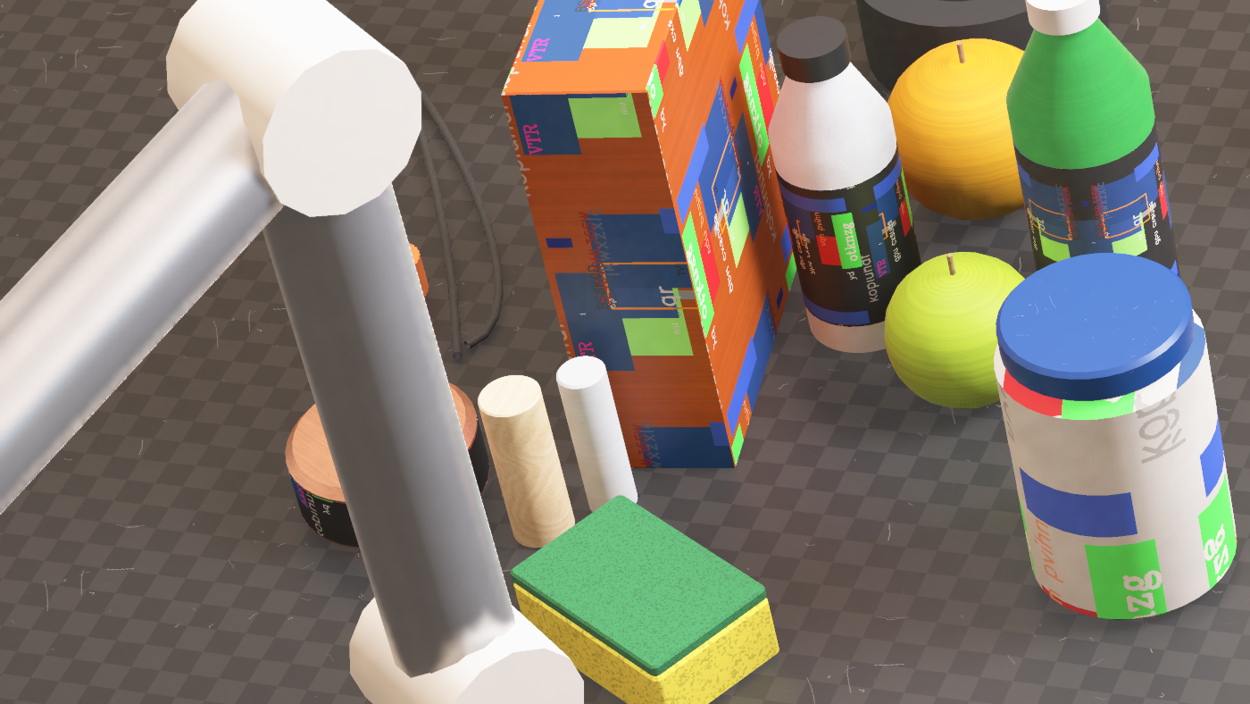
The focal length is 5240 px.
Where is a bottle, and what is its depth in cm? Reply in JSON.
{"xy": [1087, 141], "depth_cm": 219.1}
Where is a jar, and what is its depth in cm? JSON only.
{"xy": [1114, 436], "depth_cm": 206.7}
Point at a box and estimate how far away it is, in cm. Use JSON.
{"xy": [658, 208], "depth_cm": 217.0}
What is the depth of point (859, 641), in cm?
215.8
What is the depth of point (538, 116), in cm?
215.2
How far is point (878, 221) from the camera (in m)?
2.261
